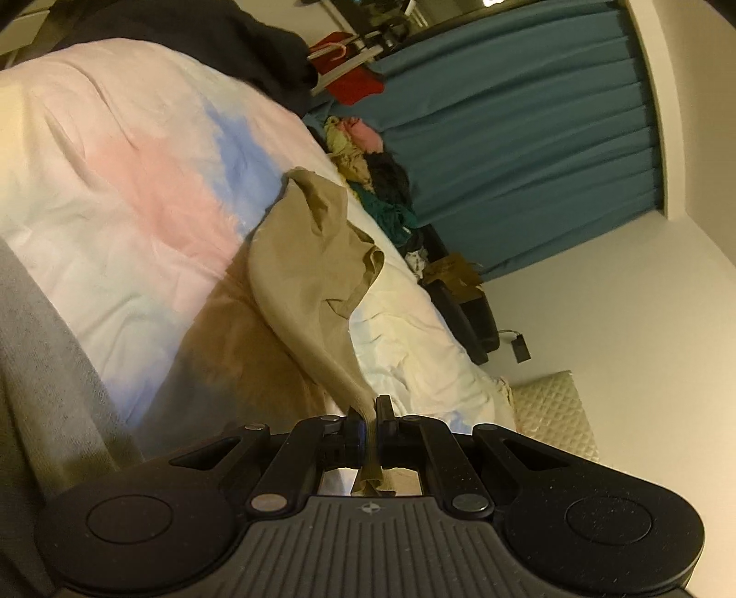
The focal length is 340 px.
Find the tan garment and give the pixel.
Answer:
[304,258]

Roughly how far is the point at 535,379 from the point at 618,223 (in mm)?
1339

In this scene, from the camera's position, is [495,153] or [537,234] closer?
[495,153]

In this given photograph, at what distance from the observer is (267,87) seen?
0.567m

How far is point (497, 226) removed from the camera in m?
2.081

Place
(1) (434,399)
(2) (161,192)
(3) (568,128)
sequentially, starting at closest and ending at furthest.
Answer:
(2) (161,192)
(1) (434,399)
(3) (568,128)

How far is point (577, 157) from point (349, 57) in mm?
1446

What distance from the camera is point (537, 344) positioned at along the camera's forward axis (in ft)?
6.185

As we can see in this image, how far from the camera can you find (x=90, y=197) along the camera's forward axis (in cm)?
22.0

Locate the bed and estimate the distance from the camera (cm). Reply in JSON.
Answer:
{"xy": [138, 175], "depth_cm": 28.7}

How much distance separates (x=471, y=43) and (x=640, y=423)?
206.8 cm

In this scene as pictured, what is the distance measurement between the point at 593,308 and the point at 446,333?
4.315 feet

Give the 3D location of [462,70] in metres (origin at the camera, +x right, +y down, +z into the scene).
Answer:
(0.462, -1.261, 1.355)

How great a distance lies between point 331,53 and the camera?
3.411 feet

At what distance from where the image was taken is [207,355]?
0.311 meters

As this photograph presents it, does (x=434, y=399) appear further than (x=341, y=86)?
No

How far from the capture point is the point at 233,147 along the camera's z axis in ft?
1.529

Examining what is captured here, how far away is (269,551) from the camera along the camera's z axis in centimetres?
4.7

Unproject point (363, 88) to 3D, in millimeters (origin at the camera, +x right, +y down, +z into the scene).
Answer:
(-33, -969, 1202)
